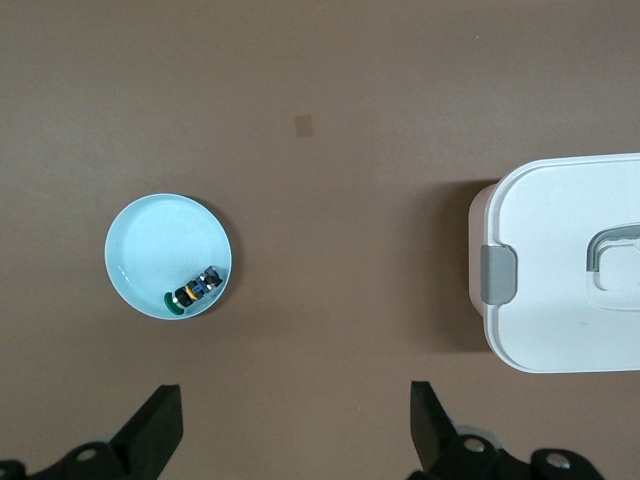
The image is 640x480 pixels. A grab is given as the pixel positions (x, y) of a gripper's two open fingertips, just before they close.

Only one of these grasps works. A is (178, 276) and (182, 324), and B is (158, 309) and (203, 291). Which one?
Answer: A

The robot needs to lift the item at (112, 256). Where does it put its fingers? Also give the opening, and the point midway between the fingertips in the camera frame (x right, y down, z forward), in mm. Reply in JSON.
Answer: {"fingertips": [[180, 278], [197, 319]], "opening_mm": 66, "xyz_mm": [-199, 81, 572]}

